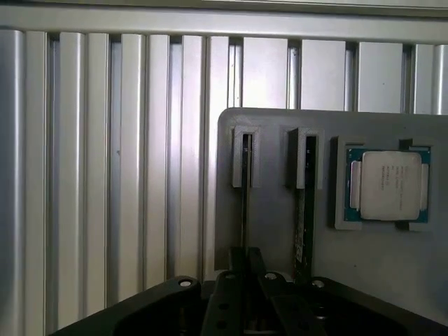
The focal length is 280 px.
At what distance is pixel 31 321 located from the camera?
0.595 feet

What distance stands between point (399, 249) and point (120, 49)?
23.0cm

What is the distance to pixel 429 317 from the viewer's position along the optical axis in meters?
0.182

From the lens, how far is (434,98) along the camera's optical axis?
7.43 inches

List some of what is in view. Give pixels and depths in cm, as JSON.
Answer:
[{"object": "ram", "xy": [246, 193], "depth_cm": 16.3}, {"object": "processor", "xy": [389, 184], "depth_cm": 16.6}, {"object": "grey holder", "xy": [273, 217], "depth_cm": 17.8}]

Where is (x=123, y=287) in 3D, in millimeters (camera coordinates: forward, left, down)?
(184, 67, 79)

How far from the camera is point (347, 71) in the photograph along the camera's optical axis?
7.46 inches

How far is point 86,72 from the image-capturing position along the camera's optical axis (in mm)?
182

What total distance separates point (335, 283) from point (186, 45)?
0.539 ft

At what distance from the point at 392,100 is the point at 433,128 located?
32 millimetres

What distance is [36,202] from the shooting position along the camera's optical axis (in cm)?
18.1

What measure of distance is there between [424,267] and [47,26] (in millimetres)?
296

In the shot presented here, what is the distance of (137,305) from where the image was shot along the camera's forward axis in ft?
0.277

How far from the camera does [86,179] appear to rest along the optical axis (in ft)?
0.600

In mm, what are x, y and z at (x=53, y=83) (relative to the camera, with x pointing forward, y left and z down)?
(184, 115, -59)
